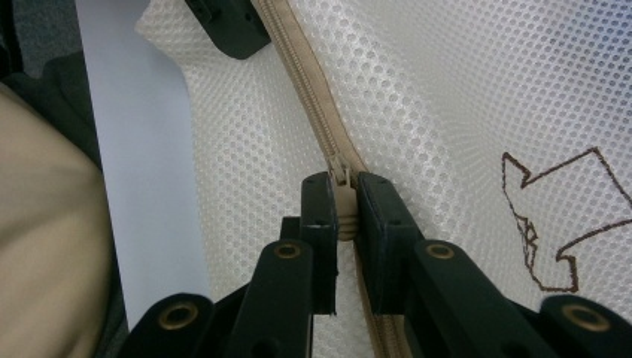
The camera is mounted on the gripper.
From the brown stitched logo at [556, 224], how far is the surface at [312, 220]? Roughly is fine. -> Somewhere around 11 cm.
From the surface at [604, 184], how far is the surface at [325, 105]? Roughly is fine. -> Somewhere around 11 cm.
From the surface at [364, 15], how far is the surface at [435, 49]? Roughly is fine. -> Somewhere around 5 cm.
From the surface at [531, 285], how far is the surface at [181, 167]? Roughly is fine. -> Somewhere around 16 cm.
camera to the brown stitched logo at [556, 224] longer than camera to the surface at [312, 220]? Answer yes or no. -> Yes
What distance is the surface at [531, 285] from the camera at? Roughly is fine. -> The depth is 12 cm.
